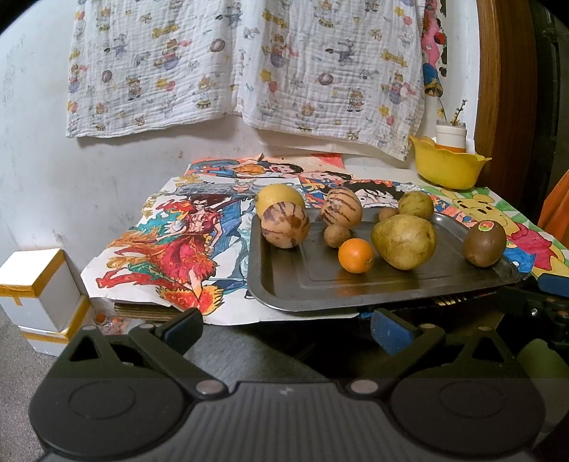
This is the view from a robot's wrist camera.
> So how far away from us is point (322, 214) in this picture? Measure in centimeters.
32.1 cm
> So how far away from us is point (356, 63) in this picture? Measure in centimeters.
50.6 cm
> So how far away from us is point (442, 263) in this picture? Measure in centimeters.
26.7 cm
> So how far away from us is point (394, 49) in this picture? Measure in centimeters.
47.7 cm
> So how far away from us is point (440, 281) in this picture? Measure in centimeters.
23.8 cm
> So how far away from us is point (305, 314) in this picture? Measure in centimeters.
19.2 cm
